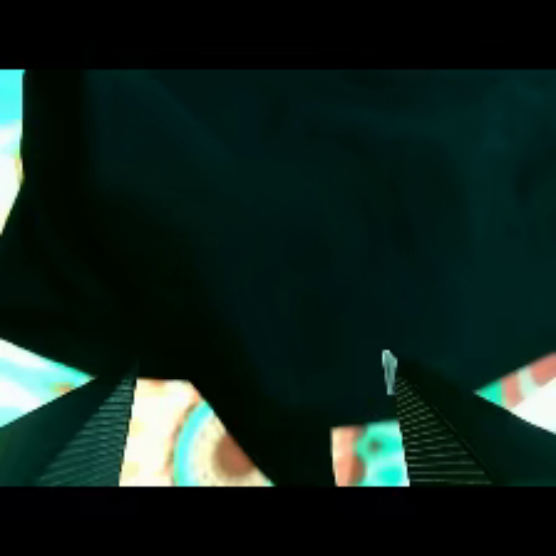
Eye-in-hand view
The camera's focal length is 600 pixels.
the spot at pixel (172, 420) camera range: 344 millimeters
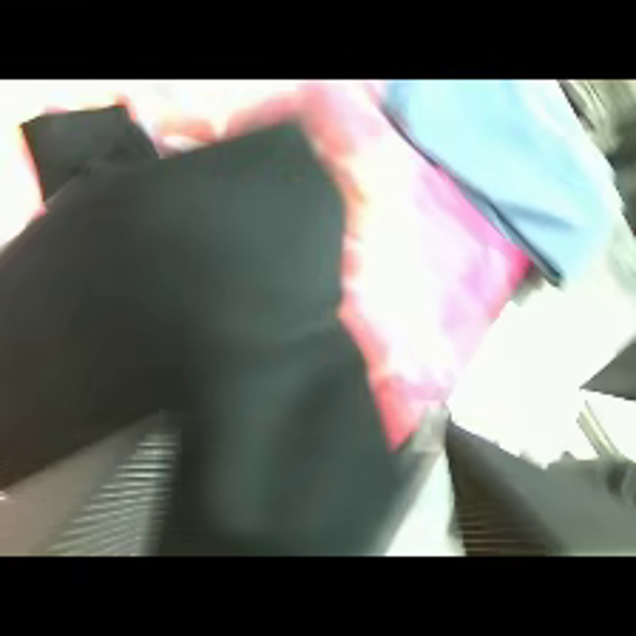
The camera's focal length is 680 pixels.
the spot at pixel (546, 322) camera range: 825 millimeters
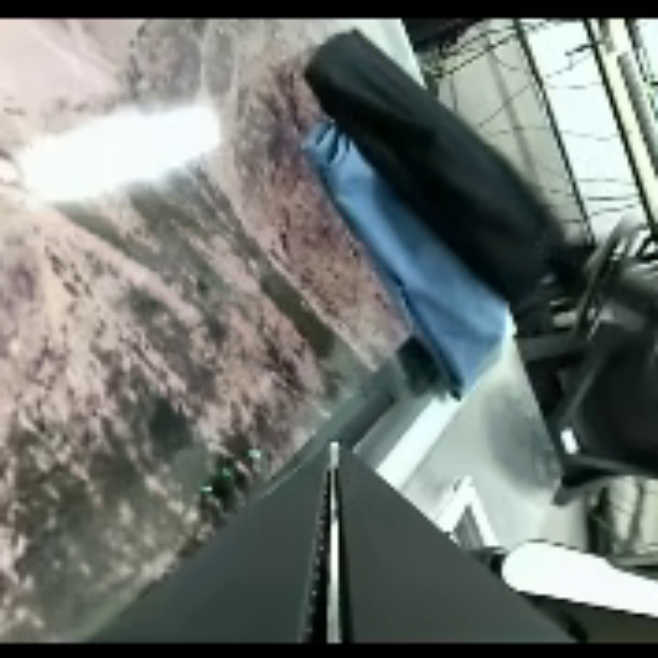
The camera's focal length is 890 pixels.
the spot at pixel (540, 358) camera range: 2178 millimeters
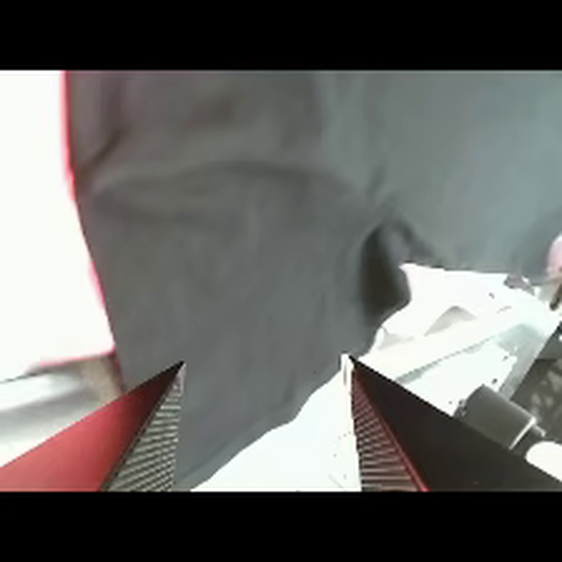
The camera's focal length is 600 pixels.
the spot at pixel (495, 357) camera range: 798 millimeters
